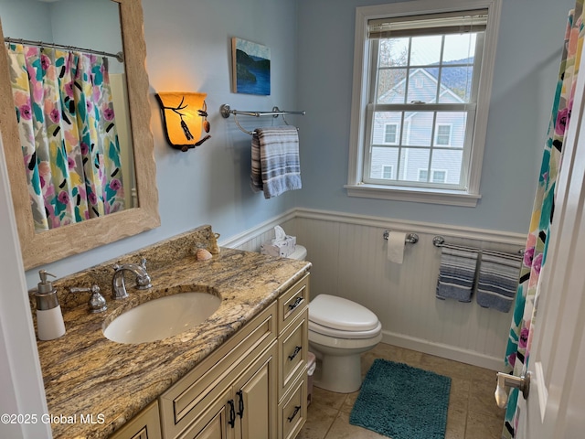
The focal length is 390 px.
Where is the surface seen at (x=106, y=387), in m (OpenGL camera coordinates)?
(-0.45, -0.40, -0.93)

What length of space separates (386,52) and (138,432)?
2.40 metres

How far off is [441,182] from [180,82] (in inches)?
66.1

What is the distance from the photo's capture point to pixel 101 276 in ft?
4.60

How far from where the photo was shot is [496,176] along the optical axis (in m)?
2.26

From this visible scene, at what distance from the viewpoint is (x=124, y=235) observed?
4.92 feet

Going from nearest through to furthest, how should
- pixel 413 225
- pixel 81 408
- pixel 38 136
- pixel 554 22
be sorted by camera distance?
pixel 81 408 → pixel 38 136 → pixel 554 22 → pixel 413 225

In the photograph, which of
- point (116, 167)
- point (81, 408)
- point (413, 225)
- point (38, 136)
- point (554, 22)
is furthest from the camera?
point (413, 225)

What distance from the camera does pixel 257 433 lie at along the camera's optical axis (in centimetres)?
147

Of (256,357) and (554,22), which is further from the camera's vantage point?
(554,22)

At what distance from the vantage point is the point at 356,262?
2754 millimetres

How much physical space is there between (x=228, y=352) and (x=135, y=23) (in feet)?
4.01

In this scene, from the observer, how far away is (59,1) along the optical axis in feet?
3.94

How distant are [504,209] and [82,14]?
2260 millimetres

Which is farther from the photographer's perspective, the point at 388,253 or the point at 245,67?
the point at 388,253

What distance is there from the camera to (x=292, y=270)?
1.67m

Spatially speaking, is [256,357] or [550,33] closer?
[256,357]

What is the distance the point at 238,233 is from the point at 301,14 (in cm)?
151

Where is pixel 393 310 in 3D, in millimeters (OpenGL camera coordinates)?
(705, -635, -2715)

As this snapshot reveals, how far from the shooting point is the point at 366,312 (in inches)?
90.0

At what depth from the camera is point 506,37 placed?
6.84 feet

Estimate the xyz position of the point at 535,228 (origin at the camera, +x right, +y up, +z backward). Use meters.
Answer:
(0.85, -0.03, -1.36)

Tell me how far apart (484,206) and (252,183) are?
1388 mm
